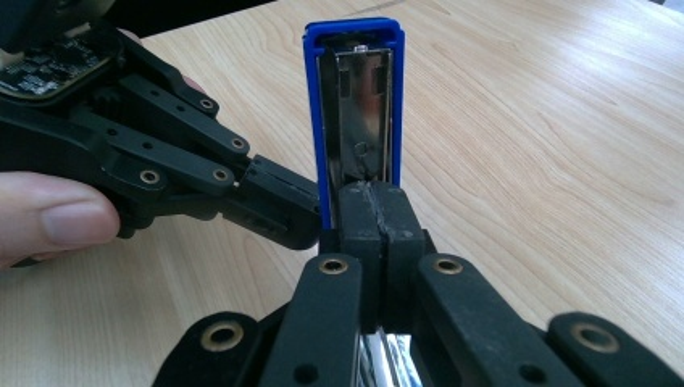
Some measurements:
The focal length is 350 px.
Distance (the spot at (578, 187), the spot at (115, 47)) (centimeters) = 24.8
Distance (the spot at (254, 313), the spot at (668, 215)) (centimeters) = 23.9
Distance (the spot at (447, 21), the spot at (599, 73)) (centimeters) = 14.1
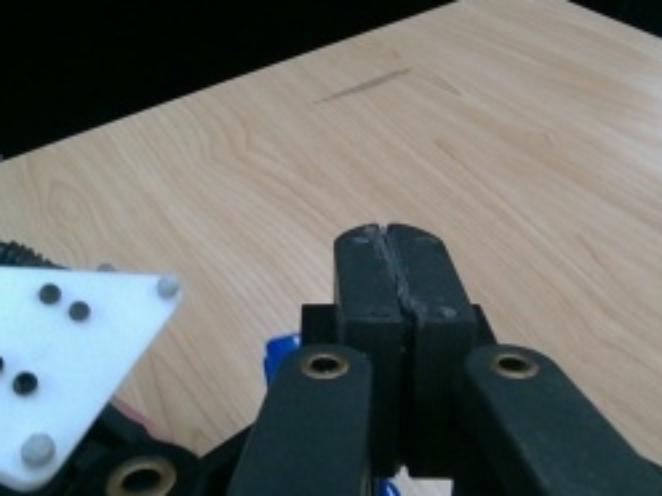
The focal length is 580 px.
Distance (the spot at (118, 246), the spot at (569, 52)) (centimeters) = 37.7
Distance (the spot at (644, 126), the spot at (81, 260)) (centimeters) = 37.0
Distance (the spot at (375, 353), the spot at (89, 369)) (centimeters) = 7.1
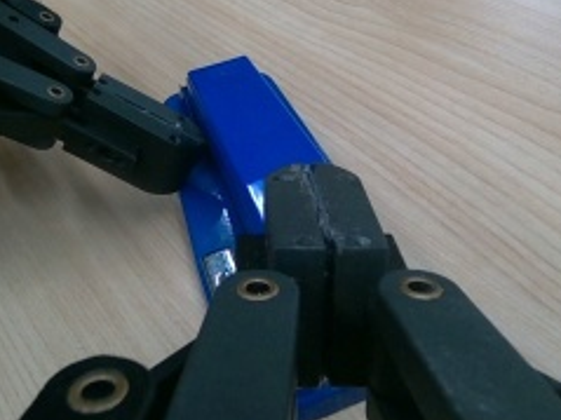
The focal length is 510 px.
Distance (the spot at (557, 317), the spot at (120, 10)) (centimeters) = 24.9
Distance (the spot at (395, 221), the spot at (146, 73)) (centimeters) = 13.6
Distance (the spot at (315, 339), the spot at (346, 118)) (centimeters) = 14.0
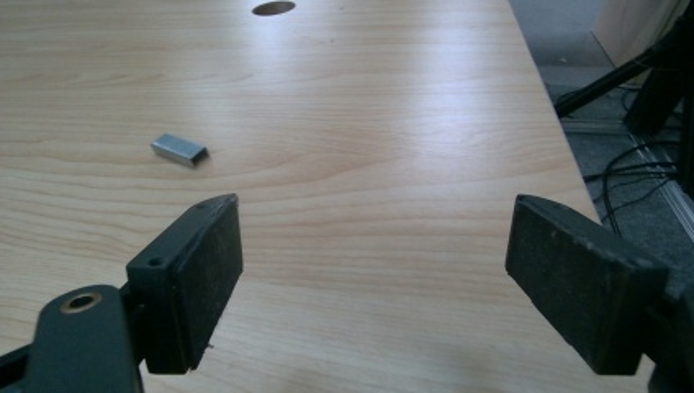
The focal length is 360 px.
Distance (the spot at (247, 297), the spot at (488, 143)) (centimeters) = 15.0
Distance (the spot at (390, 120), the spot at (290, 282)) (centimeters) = 12.4
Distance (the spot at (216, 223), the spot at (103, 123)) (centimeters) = 23.3
